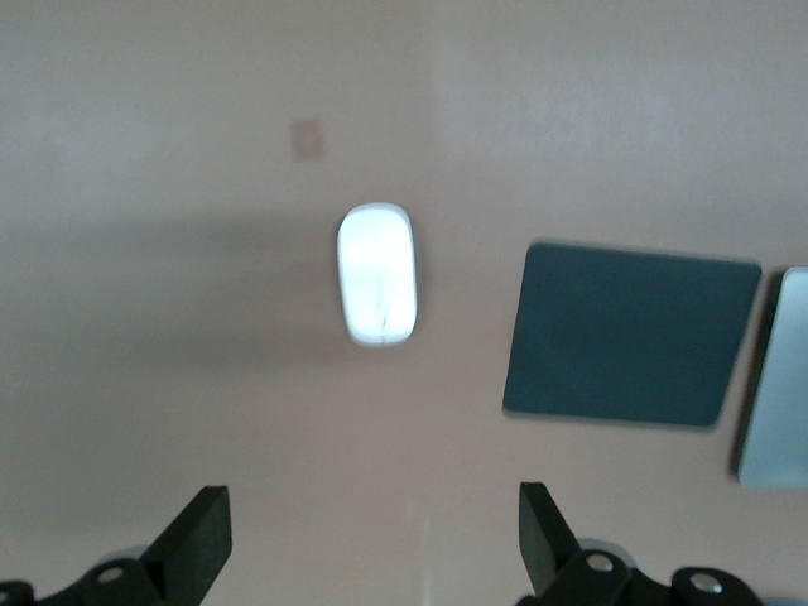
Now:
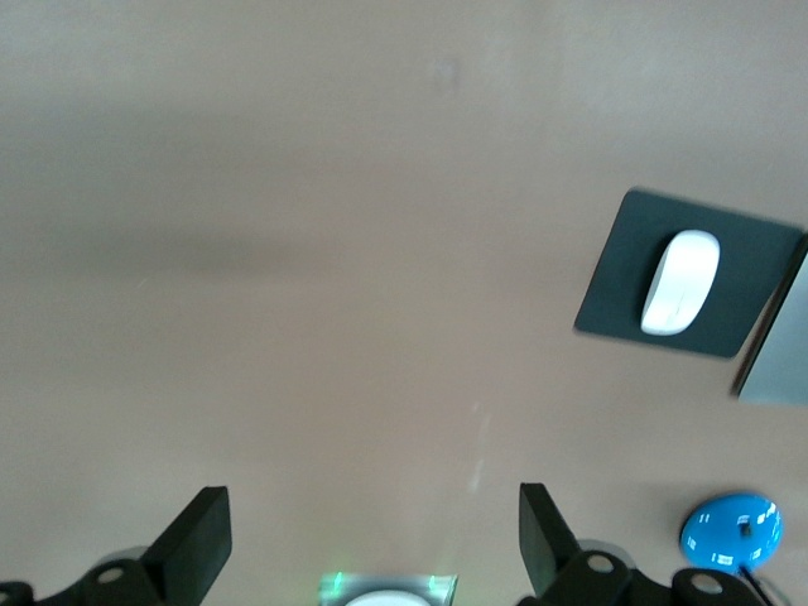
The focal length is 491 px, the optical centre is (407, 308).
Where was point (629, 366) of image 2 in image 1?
[582, 449]
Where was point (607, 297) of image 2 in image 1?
[535, 369]
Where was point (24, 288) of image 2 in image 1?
out of view
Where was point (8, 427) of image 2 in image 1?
out of view
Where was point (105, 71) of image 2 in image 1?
out of view
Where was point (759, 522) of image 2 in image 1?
out of view
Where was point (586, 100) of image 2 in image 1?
[456, 152]
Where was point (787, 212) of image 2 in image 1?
[728, 249]
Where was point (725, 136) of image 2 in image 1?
[628, 173]
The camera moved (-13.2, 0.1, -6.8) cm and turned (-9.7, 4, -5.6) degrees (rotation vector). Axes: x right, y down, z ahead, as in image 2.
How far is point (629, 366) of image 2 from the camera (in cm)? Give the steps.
Match in image 1: (582, 449)
Lens distortion: small
With the camera's turn undone = (582, 449) rotated by (9.7, -4, 5.6) degrees = (529, 374)
Parallax in x = 529 - 629 = -100 px
Pixels from centre = 529 - 407 = 122 px
Depth = (focal length × move right - pixels from centre × move ahead) / parallax = (491 × (-13.2) - 122 × (-6.8)) / (-100) = (-6481.2 - (-829.6)) / (-100) = -5651.6 / (-100) = 56.5 cm
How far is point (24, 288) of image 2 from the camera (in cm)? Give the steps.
Match in image 1: out of view, so can't triangulate
Depth by eye ≈ 47.0 cm
